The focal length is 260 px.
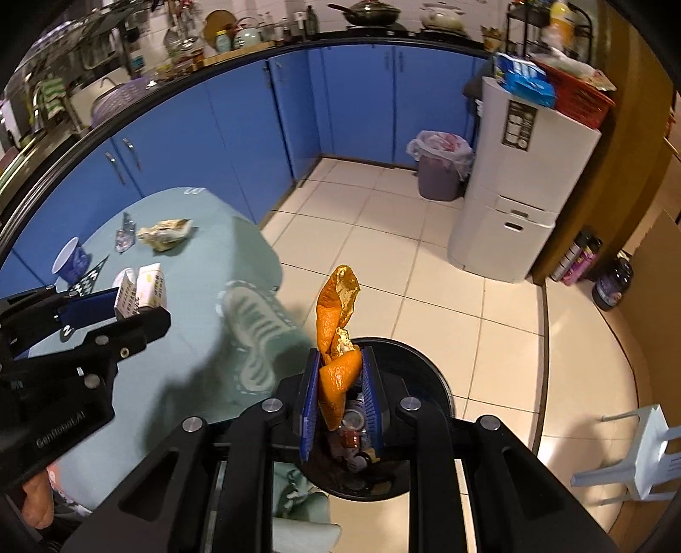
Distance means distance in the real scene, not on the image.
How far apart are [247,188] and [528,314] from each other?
1.24 m

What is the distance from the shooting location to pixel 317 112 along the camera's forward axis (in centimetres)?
124.0

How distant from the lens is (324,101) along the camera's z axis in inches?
45.87

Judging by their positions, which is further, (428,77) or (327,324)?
(428,77)

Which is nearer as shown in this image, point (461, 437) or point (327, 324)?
point (461, 437)

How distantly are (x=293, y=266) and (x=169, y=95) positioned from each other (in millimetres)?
791

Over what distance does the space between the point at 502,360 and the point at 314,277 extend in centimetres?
74.7

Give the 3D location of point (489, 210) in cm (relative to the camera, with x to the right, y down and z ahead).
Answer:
(47.0, -24.7, 70.5)

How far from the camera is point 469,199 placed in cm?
77.1

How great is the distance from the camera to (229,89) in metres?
0.67

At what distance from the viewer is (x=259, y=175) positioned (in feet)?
3.36

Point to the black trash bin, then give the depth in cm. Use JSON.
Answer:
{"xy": [434, 383], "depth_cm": 31.9}

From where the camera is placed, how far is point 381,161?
1.38 meters

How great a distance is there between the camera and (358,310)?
89.6 centimetres

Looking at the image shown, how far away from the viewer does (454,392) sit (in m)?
0.70

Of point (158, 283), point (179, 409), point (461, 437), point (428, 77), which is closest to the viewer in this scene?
point (461, 437)

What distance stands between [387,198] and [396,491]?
122.4cm

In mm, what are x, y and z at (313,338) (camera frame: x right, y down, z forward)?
(-91, 166, 846)
